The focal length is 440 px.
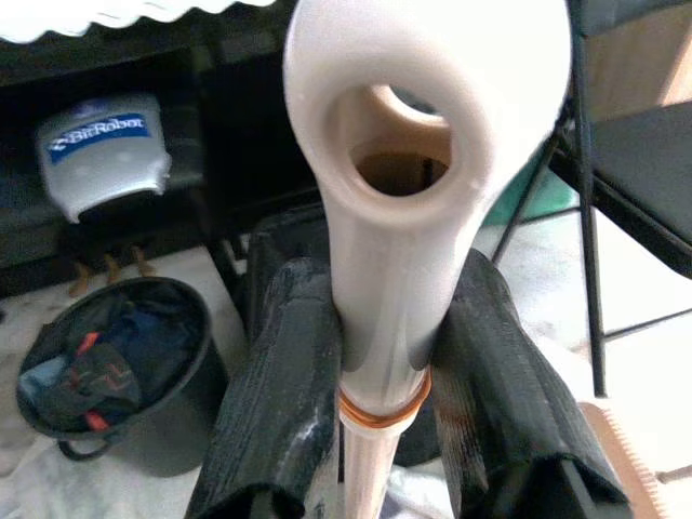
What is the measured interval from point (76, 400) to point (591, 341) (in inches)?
31.00

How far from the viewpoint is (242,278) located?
0.845 metres

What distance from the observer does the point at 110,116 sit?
26.26 inches

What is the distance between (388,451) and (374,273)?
74 mm

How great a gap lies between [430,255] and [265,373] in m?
0.029

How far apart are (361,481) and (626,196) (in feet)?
2.096

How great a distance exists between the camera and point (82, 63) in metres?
0.565

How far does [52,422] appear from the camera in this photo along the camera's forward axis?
24.04 inches

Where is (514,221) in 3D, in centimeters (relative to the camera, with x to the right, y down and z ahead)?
(31.4, -6.9, 85.1)

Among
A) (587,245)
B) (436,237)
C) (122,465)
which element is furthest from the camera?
(122,465)

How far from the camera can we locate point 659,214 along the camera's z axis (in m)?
0.582

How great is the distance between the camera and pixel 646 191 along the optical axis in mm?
612

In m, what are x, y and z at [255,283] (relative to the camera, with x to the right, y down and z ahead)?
(-0.170, 0.048, 0.794)

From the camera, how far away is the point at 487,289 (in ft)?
0.258

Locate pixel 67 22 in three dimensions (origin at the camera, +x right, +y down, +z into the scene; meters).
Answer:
(-0.336, -0.279, 0.524)

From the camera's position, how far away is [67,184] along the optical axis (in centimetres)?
60.9

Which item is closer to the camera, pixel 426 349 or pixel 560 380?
pixel 560 380

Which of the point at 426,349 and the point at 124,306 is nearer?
the point at 426,349

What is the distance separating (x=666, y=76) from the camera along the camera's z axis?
1.003 metres

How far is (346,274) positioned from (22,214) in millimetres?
721

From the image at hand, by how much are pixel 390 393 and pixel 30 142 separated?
2.697ft

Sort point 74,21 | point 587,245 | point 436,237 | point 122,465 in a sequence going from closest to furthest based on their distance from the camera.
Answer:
point 436,237
point 74,21
point 587,245
point 122,465
